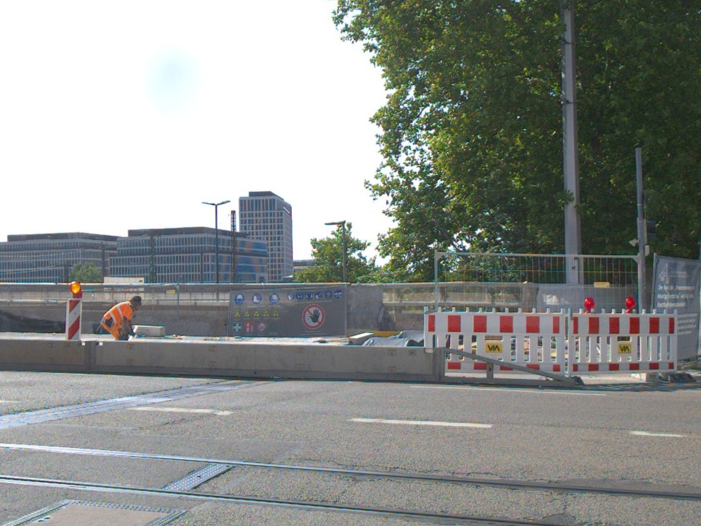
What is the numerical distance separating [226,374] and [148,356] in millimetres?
1400

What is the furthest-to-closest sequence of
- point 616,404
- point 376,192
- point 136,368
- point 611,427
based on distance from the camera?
point 376,192
point 136,368
point 616,404
point 611,427

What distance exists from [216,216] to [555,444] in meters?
43.6

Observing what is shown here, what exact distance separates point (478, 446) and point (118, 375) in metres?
7.95

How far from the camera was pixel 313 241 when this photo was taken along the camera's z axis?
219 ft

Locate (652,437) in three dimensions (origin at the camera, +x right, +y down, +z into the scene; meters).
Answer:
(2.84, 1.57, 8.08)

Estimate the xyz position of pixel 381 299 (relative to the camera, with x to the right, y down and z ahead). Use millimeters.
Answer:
(842, 948, 23095)

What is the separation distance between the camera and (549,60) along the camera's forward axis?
23010 millimetres

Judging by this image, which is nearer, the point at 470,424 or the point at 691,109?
the point at 470,424

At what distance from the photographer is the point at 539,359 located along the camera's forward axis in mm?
15996

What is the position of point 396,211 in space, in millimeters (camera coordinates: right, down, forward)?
(1435, -1520, 26202)

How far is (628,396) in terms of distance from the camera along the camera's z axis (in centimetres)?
1125

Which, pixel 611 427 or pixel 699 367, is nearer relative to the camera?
pixel 611 427

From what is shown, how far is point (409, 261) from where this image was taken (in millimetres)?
28755

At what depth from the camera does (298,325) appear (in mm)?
23428

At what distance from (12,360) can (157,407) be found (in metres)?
6.10

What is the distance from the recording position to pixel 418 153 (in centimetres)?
3013

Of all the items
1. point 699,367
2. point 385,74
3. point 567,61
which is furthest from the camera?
point 385,74

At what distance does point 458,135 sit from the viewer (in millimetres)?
22617

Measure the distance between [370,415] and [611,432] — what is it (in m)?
2.57

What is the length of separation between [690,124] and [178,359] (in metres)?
13.8

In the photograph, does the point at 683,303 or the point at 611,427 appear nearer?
the point at 611,427

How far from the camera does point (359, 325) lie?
23.2 m
